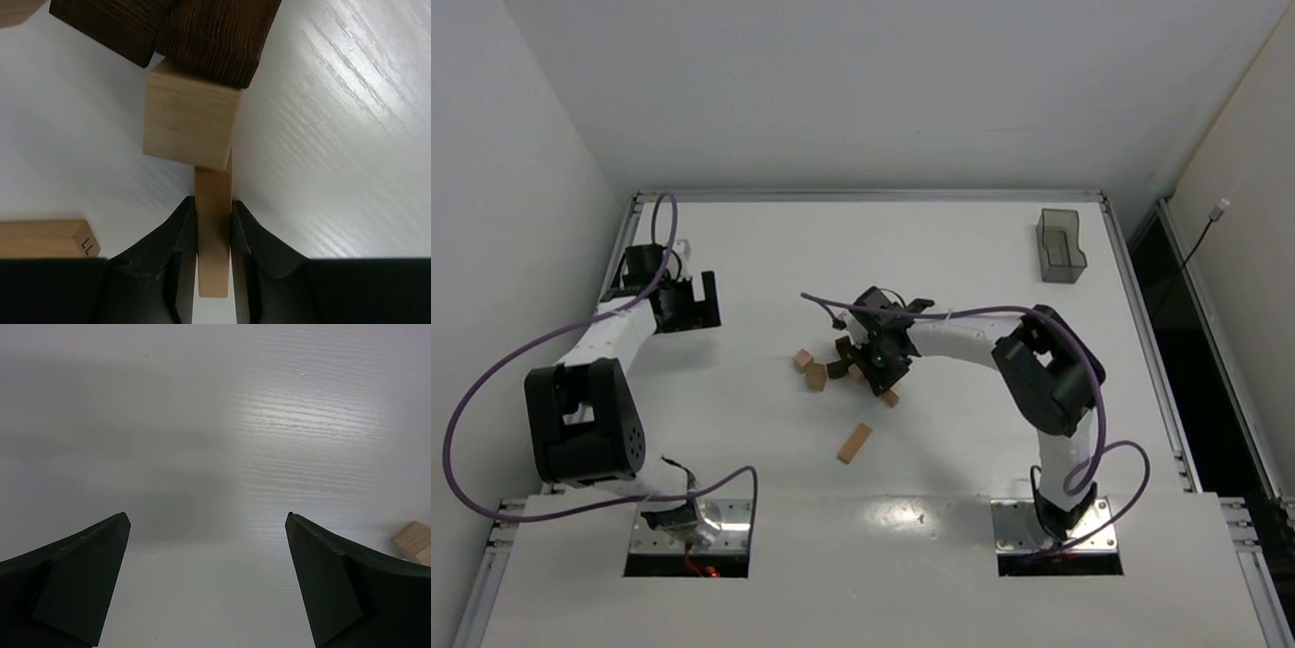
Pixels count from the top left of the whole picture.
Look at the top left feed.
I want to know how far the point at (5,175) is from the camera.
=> About 16.0 cm.
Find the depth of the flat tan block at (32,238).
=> It's roughly 16.5 cm from the lens.
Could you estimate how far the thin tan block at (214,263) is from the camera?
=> The camera is 13.7 cm from the thin tan block at (214,263).
